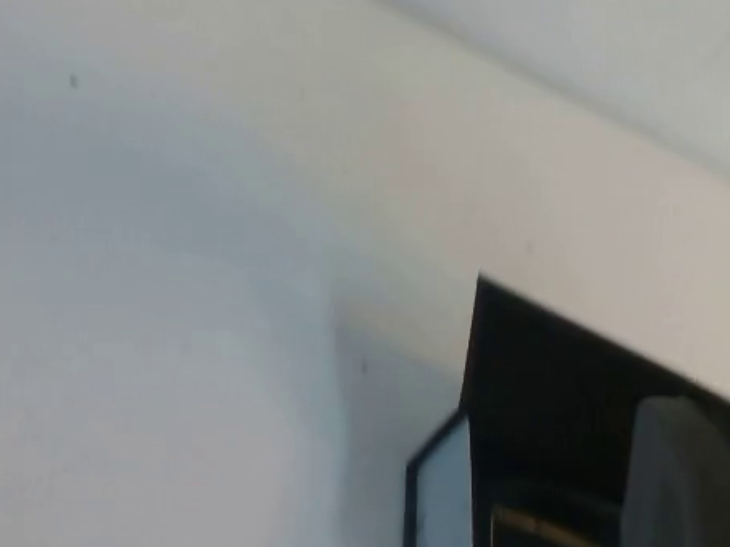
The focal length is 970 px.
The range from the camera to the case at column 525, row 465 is 345 mm.
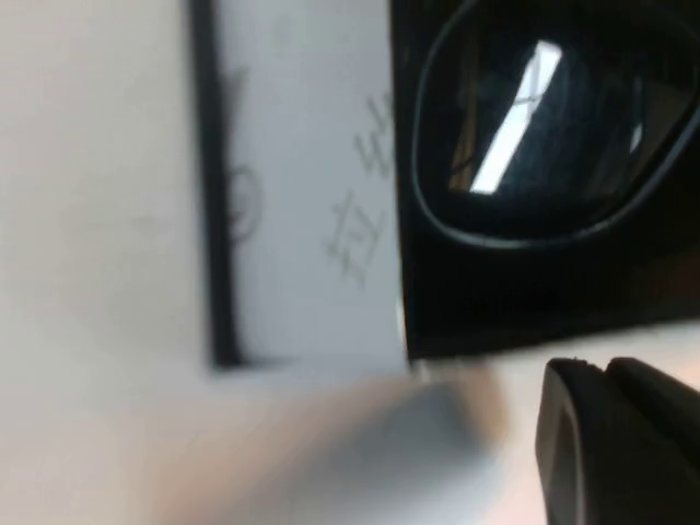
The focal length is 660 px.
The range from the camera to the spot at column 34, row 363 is 106 mm.
